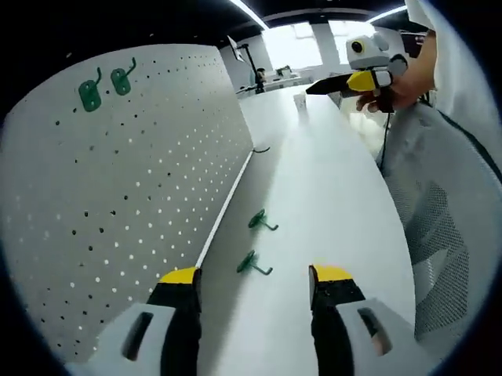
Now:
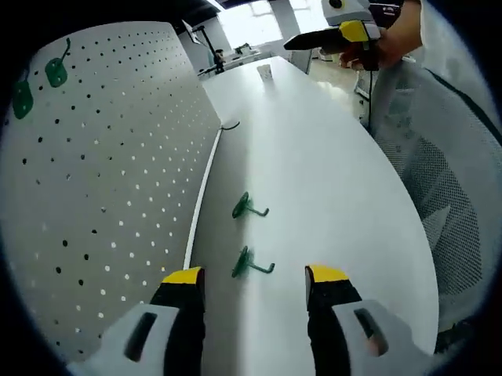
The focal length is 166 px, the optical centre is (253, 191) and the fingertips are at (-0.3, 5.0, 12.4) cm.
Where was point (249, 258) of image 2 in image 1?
[254, 260]
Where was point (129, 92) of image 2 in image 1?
[180, 107]
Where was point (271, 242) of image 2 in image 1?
[275, 251]
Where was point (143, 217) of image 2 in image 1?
[169, 224]
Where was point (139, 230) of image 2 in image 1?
[163, 234]
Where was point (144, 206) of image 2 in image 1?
[171, 214]
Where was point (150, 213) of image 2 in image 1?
[175, 221]
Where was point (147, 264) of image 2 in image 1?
[164, 262]
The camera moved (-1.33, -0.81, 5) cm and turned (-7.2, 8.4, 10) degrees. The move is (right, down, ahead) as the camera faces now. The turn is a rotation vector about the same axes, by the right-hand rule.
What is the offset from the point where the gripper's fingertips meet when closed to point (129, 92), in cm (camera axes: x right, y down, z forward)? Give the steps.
Same point in image 1: (180, 107)
Lens distortion: too large to triangulate
Depth by eye ≈ 14.5 cm
Right of the camera ≈ -16.7 cm
Down from the camera ≈ -13.3 cm
From the fingertips = (right, down, depth) - fingertips = (-16.7, -13.3, 14.5) - (-0.3, 5.0, 12.4) = (-16.4, -18.3, 2.1) cm
Is that point where the fingertips would close? no
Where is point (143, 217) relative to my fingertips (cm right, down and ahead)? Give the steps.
Same point in image 1: (169, 224)
Lens distortion: too large to triangulate
Depth by eye ≈ 16.4 cm
Right of the camera ≈ -13.1 cm
Down from the camera ≈ 3.1 cm
From the fingertips = (right, down, depth) - fingertips = (-13.1, 3.1, 16.4) - (-0.3, 5.0, 12.4) = (-12.8, -1.9, 4.0) cm
Is that point where the fingertips would close? no
